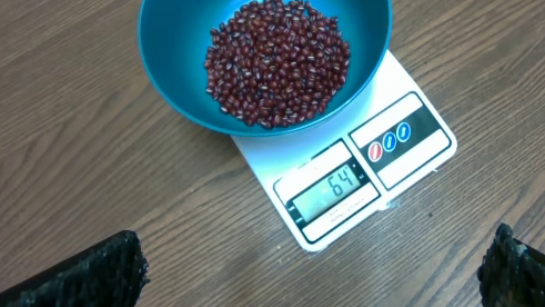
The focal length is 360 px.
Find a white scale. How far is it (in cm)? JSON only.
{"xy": [334, 168], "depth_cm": 29.0}
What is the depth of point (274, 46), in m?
0.289
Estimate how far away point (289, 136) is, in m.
0.296
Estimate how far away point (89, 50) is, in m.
0.350
